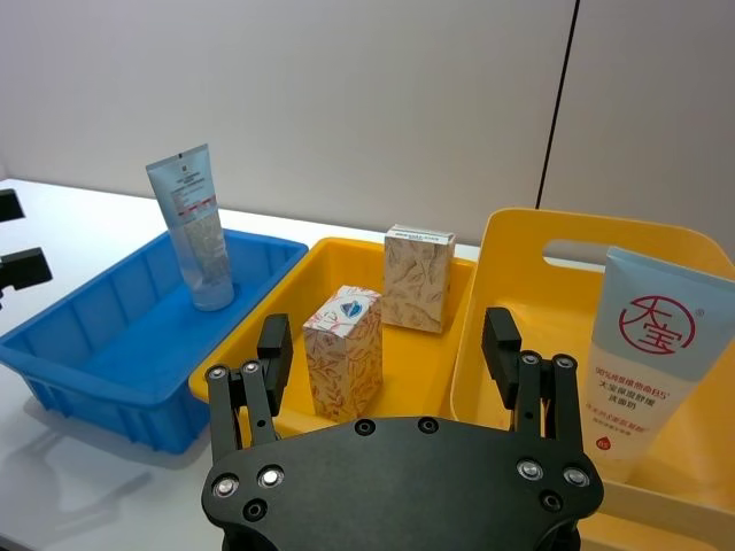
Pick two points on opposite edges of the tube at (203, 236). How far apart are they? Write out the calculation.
Physical span ~ 17.0 cm
Endpoints: (176, 155), (226, 305)
Span in the image = sqrt((226 - 176)**2 + (305 - 155)**2) = 158 px
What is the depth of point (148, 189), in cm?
78.4
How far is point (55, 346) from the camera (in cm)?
40.8
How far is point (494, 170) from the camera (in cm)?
57.9
